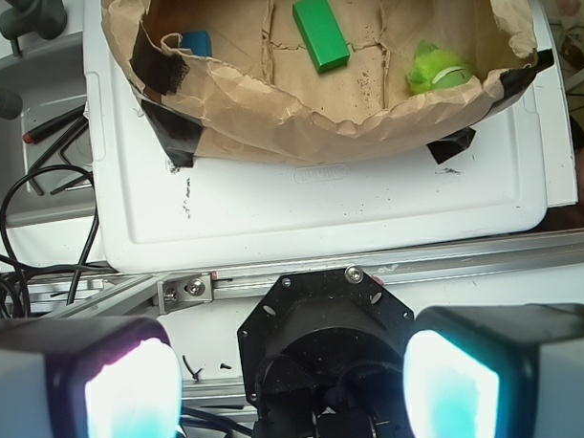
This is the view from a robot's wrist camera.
Give the 3D distance separating the green block @ (321,32) and pixel (567,152). In inches, please. 10.0in
Checking: how far is the green block @ (321,32) from my camera right now? In inches, please. 10.7in
How far into the scene is pixel (355,68), counting from the camera? In inches, please. 11.4in
Compute the depth of pixel (252,262) in camera coordinates. In inches, please. 11.5in
Roughly how far is pixel (252,262) from pixel (424,58) in the actual scene? In inches, please. 9.1in
Between pixel (441,218) and pixel (523,162), how far is it? In inches, please. 3.7in
Could you work out the distance between pixel (355,68) and pixel (198,189)? In inches, please. 7.2in
